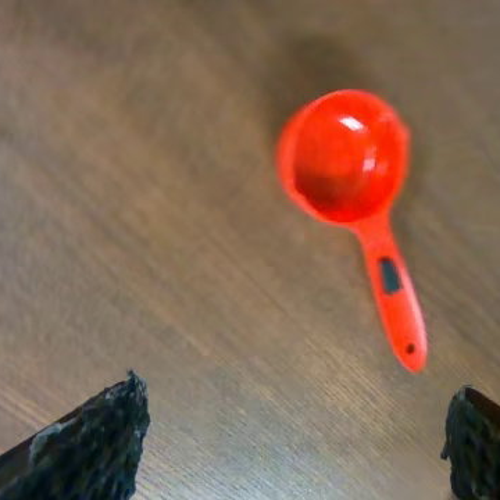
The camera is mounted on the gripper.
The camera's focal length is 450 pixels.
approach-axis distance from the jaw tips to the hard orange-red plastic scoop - 15 cm
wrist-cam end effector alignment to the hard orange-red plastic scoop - 2 cm to the right / 2 cm up
